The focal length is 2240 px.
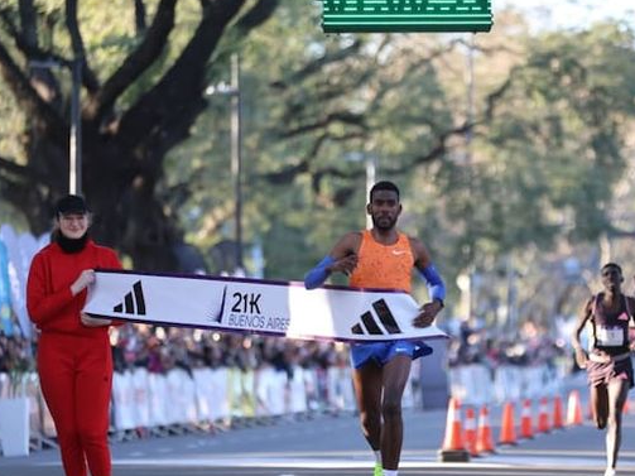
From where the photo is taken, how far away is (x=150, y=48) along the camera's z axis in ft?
111

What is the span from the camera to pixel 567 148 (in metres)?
61.5

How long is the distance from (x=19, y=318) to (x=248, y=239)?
32745mm

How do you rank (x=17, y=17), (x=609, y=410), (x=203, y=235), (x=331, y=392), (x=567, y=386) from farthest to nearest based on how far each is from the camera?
(x=567, y=386), (x=203, y=235), (x=331, y=392), (x=17, y=17), (x=609, y=410)

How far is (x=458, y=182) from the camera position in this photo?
55249 mm

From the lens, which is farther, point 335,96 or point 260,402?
point 335,96

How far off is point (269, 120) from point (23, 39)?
64.5 feet

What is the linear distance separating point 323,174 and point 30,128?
1820 cm

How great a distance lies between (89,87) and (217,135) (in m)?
17.5

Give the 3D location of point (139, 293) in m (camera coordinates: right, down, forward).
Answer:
(-1.10, 0.34, 13.85)

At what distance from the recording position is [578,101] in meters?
51.3

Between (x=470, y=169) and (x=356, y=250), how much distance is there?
4240 centimetres

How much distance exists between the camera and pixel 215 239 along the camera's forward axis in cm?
6396

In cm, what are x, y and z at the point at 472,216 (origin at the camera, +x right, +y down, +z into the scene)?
(392, -54, 5664)

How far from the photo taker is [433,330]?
13774 mm

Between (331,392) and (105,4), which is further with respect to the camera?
(331,392)

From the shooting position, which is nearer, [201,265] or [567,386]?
[201,265]

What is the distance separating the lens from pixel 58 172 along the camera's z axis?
38088 mm

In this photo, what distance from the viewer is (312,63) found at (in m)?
52.1

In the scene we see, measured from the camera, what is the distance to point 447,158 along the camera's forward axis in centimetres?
5654

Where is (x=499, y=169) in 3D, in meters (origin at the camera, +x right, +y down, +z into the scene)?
(4.74, -1.78, 58.51)

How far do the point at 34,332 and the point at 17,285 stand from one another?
148cm

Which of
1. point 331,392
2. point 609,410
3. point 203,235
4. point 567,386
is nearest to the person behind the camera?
point 609,410
